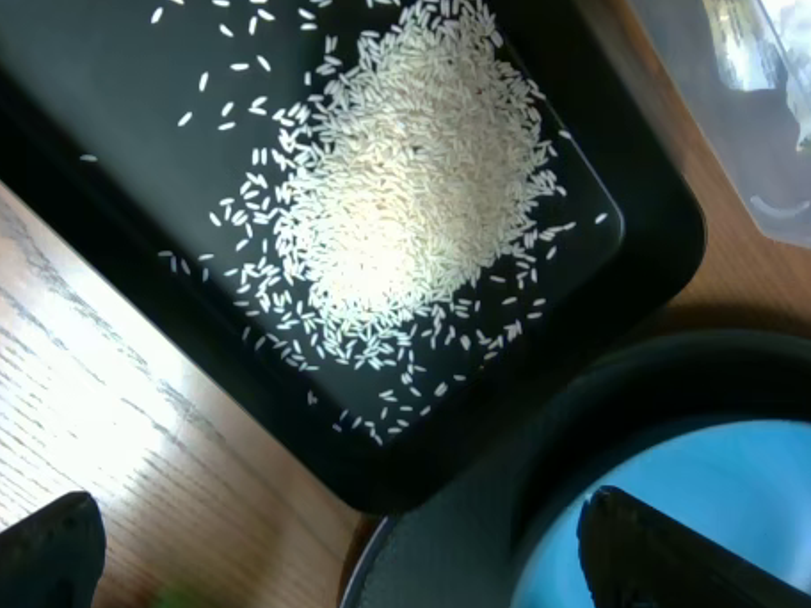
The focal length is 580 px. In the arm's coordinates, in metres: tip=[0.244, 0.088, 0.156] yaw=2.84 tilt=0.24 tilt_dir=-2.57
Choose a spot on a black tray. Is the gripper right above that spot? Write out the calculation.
Black tray: at (25, 121)
Spot straight below the gripper: (284, 290)
Error right in the picture ≈ -0.099 m
Error up in the picture ≈ 0.070 m
Picture right, in the arm's axes = (cos(yaw), sin(yaw)) = (cos(2.84), sin(2.84)) = (-0.955, 0.297)
Picture up, in the arm's axes = (-sin(yaw), cos(yaw)) = (-0.297, -0.955)
Move = error right · picture right + error up · picture up = -0.099 · (-0.955, 0.297) + 0.070 · (-0.297, -0.955) = (0.074, -0.096) m
Target = tip + move = (0.244, 0.088) + (0.074, -0.096) = (0.318, -0.008) m
Distance to move = √(0.074² + (-0.096)²) = 0.121 m
Lined up (within 0.02 m)? 0.121 ≥ 0.02, so no
